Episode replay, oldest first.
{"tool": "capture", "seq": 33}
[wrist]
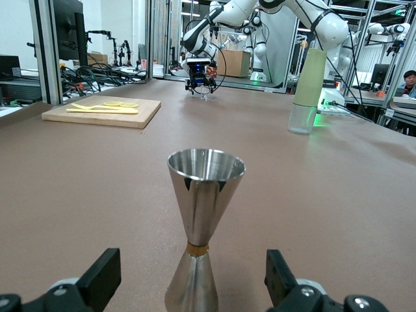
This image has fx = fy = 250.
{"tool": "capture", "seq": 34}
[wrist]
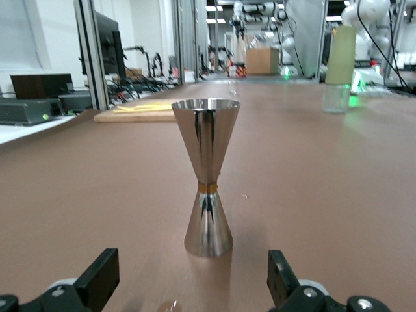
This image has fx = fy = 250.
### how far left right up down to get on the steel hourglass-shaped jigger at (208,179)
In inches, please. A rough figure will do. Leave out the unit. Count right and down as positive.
[+0, -2]

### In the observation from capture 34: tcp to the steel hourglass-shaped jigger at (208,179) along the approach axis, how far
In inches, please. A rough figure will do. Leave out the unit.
1

